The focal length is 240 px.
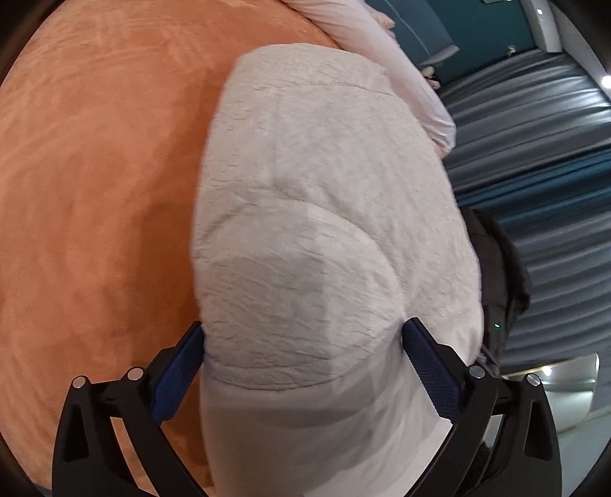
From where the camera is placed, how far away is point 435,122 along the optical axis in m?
0.87

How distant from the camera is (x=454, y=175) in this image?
1.39 meters

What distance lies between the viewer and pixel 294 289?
9.0 centimetres

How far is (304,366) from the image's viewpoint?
0.279 ft

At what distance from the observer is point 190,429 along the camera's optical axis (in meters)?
0.11

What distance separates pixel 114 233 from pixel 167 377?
0.10 metres

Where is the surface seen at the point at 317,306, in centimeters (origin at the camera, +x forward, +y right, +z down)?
(9.0, 0.4, 1.9)

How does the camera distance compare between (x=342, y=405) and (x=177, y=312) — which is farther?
(x=177, y=312)

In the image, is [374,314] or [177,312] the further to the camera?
[177,312]

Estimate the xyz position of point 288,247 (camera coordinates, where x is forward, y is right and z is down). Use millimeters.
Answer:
(93, -7, -4)

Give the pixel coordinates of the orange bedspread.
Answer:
(96, 190)

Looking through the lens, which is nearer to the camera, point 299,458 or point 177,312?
point 299,458

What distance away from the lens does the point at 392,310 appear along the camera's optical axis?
0.10 metres

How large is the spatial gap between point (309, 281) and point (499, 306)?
24.48 inches

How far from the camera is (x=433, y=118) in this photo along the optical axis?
847 mm

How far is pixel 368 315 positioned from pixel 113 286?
0.14 meters

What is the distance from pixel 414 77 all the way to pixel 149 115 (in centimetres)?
94.6

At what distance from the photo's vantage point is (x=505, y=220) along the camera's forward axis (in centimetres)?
107.3
